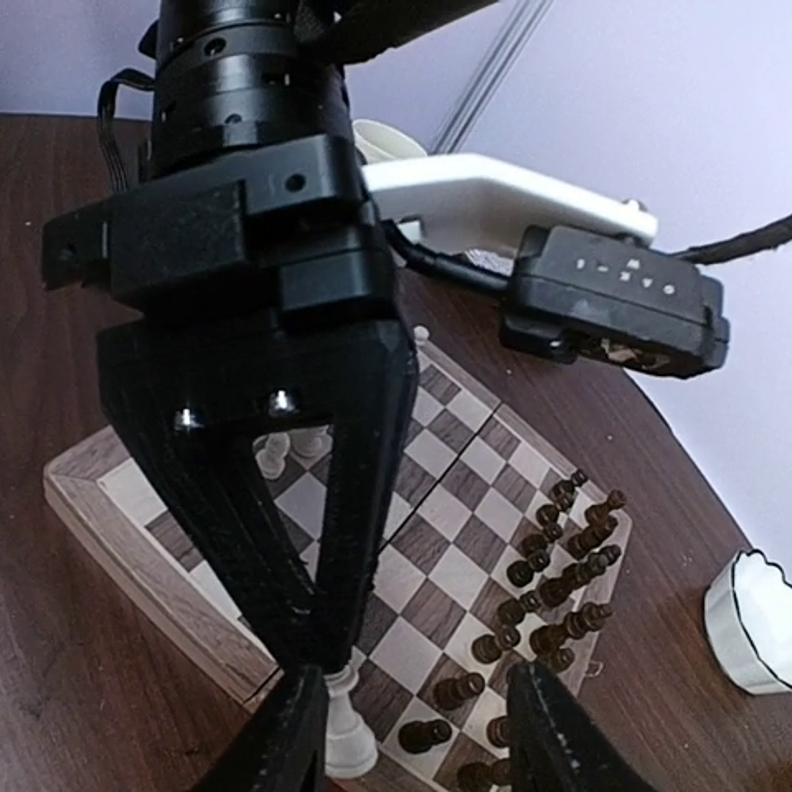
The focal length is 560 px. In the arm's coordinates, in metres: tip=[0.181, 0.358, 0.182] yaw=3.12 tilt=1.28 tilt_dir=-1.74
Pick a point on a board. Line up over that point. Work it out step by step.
Board: at (476, 477)
Going straight down, the gripper lands at: (326, 740)
Gap right in the picture ≈ 0.117 m
Gap up in the picture ≈ 0.198 m
Picture right, in the arm's axes = (cos(yaw), sin(yaw)) = (cos(3.12), sin(3.12)) = (-1.000, 0.022)
Picture up, in the arm's axes = (-sin(yaw), cos(yaw)) = (-0.022, -1.000)
Move = gap right * picture right + gap up * picture up = 0.117 * (-1.000, 0.022) + 0.198 * (-0.022, -1.000) = (-0.121, -0.195) m
New position = tip + move = (0.181, 0.358) + (-0.121, -0.195) = (0.060, 0.163) m
Length of the move = sqrt((-0.121)^2 + (-0.195)^2) = 0.229 m
Lined up already (within 0.02 m)? 0.229 >= 0.02, so no
